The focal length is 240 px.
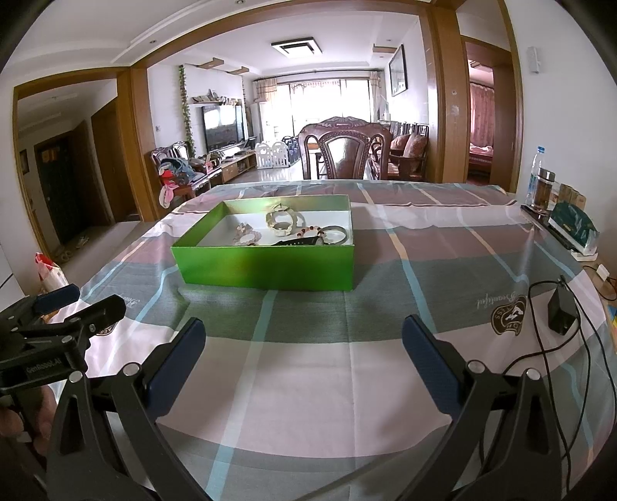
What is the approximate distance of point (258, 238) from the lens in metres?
0.481

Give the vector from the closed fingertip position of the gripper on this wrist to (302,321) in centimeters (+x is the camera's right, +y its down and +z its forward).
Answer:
(-0.4, 5.1, 15.7)

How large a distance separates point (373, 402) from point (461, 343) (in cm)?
13.0

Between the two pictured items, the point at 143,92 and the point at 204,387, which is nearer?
the point at 204,387

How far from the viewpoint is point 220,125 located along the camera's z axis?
4202 mm

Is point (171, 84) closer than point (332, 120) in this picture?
No

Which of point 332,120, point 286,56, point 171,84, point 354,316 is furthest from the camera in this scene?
point 286,56

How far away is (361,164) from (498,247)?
79.8cm

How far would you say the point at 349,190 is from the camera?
707 mm

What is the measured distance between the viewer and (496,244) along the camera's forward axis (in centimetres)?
38.7

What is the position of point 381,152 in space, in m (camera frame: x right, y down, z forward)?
(0.360, -0.464, 1.009)

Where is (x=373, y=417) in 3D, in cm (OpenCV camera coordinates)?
(6.3, 15.3, 17.2)

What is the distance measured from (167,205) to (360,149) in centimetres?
282.7

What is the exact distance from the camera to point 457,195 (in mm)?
632

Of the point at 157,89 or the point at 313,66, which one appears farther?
the point at 313,66

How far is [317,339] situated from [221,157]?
4357mm

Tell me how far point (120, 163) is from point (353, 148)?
3.575 meters

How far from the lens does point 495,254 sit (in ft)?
1.177

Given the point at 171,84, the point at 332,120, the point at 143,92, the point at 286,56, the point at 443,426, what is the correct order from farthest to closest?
the point at 286,56 → the point at 171,84 → the point at 143,92 → the point at 332,120 → the point at 443,426

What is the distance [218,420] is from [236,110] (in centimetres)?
583.0

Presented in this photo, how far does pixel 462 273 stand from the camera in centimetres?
32.7

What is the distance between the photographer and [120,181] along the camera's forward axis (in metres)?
2.823

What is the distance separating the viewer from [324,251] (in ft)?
0.964

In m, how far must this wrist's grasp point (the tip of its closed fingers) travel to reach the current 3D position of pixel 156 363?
0.084

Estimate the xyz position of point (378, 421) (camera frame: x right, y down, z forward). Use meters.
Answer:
(0.067, 0.155, 0.167)

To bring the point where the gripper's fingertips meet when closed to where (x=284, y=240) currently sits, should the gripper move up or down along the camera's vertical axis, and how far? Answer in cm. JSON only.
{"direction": "up", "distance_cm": 5.7}

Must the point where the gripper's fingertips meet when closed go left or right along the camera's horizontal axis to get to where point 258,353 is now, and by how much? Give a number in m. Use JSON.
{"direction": "left", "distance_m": 0.053}
